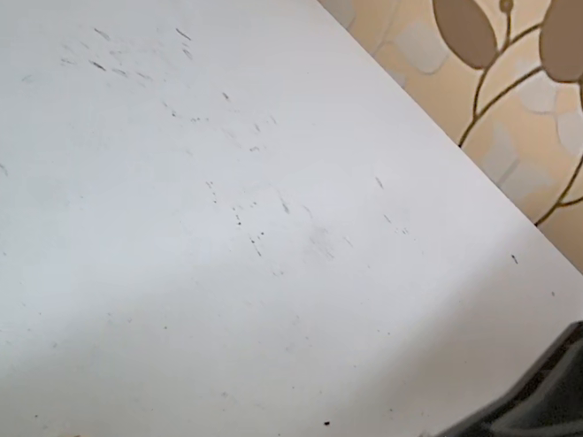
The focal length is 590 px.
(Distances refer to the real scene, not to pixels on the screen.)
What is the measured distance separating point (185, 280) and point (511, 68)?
46.8cm

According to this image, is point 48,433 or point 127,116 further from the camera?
point 127,116

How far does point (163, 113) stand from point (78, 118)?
2.36 inches

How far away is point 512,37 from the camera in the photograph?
2.204 feet

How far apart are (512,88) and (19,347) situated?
56.1 centimetres

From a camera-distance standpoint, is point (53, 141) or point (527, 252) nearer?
point (53, 141)

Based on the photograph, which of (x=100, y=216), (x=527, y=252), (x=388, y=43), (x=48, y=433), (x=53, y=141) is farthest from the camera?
(x=388, y=43)

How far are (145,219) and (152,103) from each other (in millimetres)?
110

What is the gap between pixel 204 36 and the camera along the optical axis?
0.585m

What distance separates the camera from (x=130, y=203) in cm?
42.1

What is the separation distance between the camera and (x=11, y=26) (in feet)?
1.602

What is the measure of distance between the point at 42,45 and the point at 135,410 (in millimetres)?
264

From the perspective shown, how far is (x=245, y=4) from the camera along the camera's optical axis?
65.5 centimetres

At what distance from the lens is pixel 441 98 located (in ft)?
2.444

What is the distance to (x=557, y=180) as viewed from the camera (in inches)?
26.62

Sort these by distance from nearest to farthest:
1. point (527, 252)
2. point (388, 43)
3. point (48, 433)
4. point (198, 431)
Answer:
point (48, 433) → point (198, 431) → point (527, 252) → point (388, 43)

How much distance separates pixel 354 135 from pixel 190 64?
0.146 meters

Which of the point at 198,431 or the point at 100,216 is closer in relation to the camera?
the point at 198,431

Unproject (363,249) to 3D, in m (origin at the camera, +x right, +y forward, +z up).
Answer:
(0.059, 0.485, -0.023)

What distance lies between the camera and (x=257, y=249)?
0.437 meters

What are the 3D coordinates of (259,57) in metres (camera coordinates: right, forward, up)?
(-0.020, 0.603, 0.132)

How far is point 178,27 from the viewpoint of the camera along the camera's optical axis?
0.576m

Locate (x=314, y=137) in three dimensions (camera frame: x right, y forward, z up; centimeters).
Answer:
(2.6, 55.7, 6.4)
